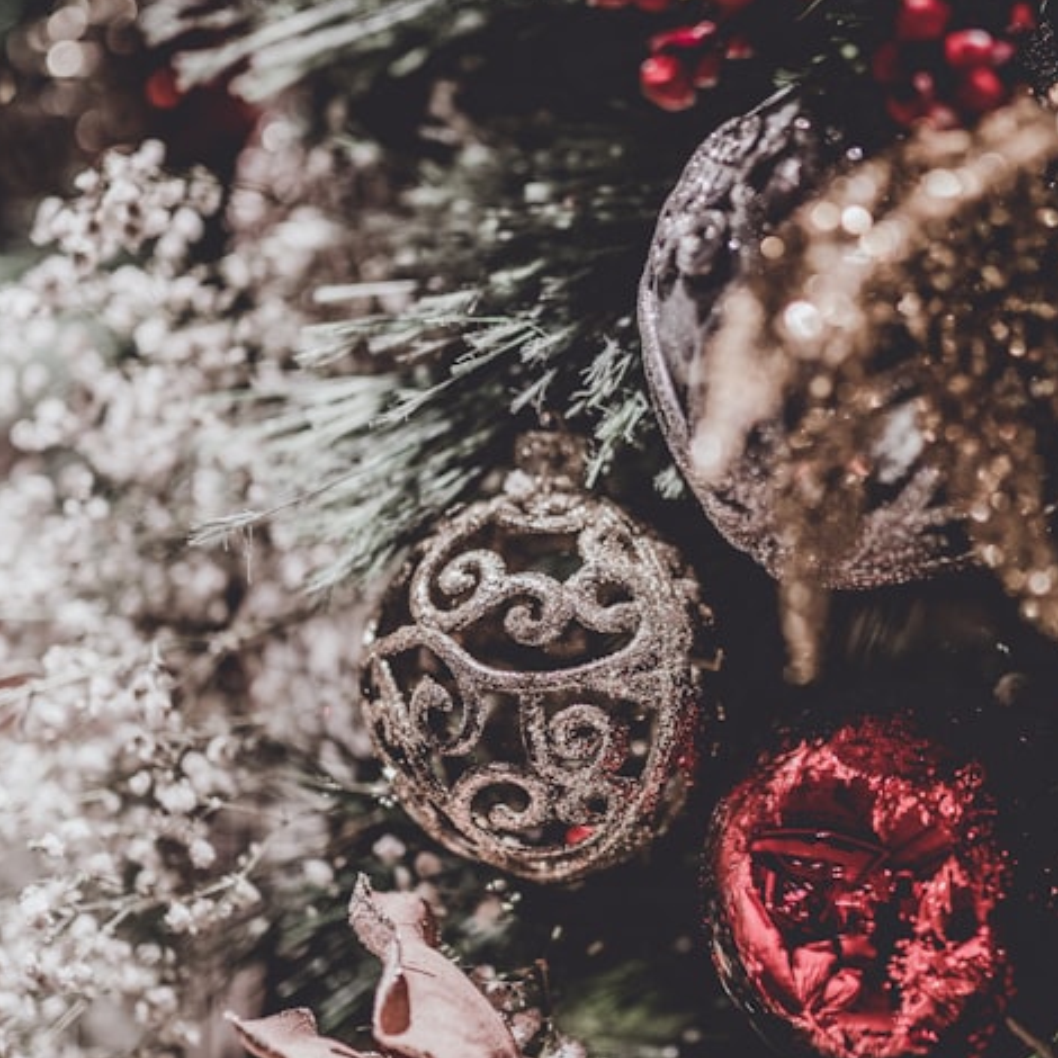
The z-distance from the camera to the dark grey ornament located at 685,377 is 347 mm.
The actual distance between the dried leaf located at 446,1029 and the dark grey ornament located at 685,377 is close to 130 mm.
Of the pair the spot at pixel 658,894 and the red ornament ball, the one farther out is the spot at pixel 658,894.
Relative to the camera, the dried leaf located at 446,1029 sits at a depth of 341 mm.
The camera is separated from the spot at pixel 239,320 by 480 mm.
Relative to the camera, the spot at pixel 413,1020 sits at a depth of 340 mm.
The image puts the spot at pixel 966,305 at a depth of 344 mm.
